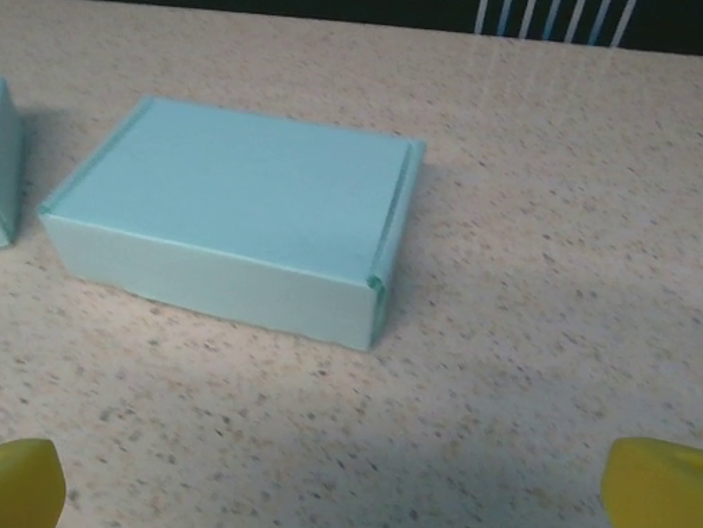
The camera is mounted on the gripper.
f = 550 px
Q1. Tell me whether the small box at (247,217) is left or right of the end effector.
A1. left

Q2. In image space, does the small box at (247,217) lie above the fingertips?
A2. yes

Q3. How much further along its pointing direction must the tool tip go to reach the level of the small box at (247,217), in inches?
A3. 5.8

